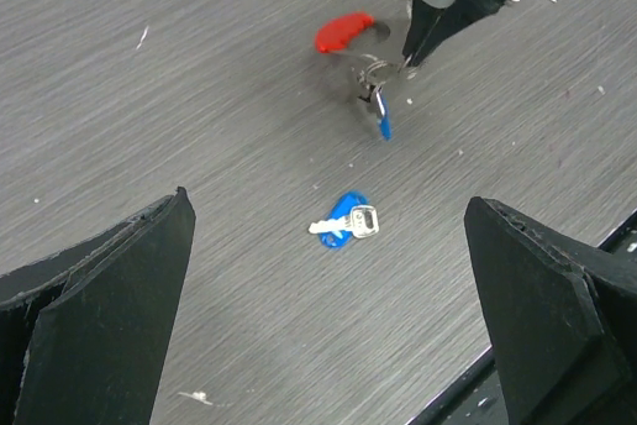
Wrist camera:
Would moving the gripper 27 cm in its pointing direction leave it still before the blue key? Reply YES or NO.
NO.

L/R offset to the red clip from the tips?
Maybe 0.7 cm to the right.

Estimate the left/right move needed to align the gripper with the blue key.
Just about 0.9 cm to the right.

If the end effector travels 13 cm straight along where it's pointed, does it stop short of the red clip? Reply YES or NO.
YES.

